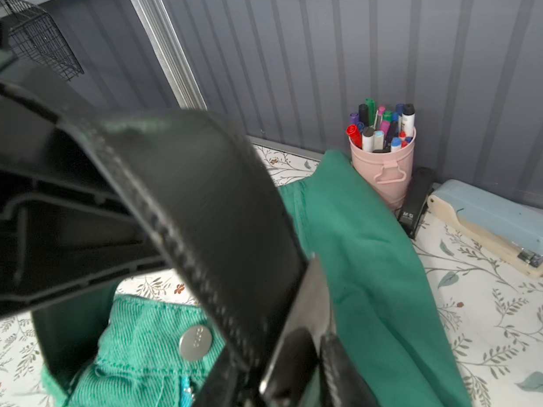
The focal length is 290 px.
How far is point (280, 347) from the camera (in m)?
0.075
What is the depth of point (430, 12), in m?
0.369
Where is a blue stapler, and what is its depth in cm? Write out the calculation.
Position in the image: (521, 235)
Edges: (482, 245), (505, 199)
Span in the image = √((505 - 482)² + (245 - 199)²) = 51 px
True span ≈ 6.4 cm
Depth = focal length · true span / span in the image = 290 · 6.4 / 51 = 36.4 cm
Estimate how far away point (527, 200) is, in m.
0.444
